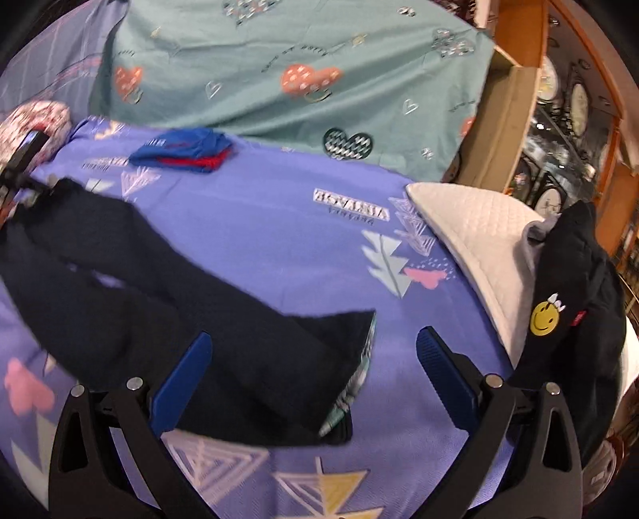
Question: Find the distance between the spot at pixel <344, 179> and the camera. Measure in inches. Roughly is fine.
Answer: ~22in

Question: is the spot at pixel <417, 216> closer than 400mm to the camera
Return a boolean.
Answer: false

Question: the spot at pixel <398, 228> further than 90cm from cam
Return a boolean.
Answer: false

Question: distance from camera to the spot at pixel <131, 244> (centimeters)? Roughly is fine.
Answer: ~26cm

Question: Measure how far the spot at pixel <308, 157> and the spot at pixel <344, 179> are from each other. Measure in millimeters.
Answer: ~110mm

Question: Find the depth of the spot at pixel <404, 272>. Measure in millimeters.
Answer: ~402mm

